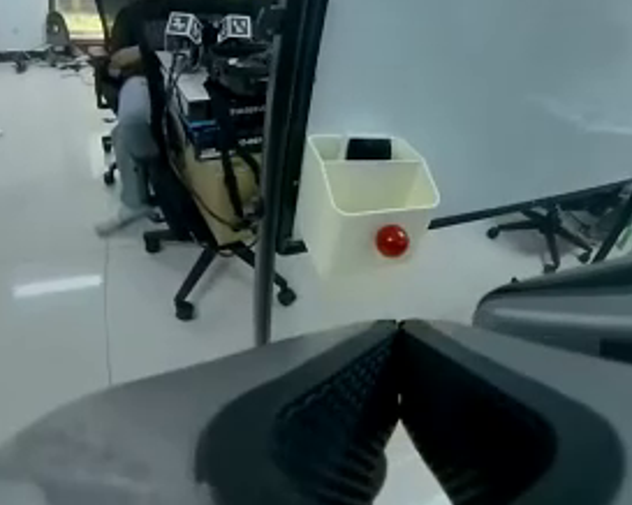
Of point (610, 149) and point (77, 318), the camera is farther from point (77, 318).
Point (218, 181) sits 3 ft from the camera.
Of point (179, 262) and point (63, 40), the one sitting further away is point (63, 40).
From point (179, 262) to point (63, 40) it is 10 ft.
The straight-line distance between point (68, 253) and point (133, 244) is 1 ft.
